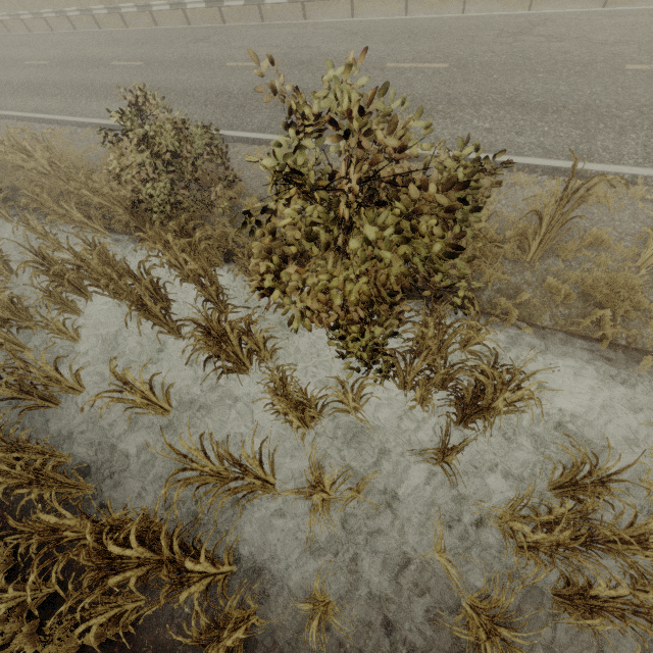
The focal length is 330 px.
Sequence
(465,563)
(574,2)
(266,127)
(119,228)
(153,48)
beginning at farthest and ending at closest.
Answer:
1. (153,48)
2. (574,2)
3. (266,127)
4. (119,228)
5. (465,563)

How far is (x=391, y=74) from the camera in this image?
9.33 m

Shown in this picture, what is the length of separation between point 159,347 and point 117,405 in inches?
50.9

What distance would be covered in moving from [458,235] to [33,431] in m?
7.93

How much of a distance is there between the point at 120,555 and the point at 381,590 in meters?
3.20

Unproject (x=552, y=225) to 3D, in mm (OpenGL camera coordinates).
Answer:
(3404, 1514, -4918)

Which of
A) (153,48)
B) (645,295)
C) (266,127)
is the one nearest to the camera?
(645,295)

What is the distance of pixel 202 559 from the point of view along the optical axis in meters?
3.50

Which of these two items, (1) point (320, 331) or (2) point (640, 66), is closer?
(1) point (320, 331)

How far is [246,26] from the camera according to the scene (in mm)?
13383

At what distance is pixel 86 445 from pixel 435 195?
268 inches

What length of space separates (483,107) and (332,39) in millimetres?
6694

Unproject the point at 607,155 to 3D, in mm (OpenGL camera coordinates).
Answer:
(5657, 3439, -6570)

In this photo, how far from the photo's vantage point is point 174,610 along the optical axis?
4344mm

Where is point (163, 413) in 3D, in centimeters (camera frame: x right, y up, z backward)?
(-269, -144, -540)

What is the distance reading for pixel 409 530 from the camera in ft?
14.6

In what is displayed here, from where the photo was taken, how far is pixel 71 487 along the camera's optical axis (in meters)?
4.97

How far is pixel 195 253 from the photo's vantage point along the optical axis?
6172 mm

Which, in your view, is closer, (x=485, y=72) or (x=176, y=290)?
(x=176, y=290)

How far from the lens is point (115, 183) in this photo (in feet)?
21.5

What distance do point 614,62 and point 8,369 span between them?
1557cm

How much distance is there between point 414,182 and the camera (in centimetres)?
351

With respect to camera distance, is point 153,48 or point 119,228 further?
point 153,48
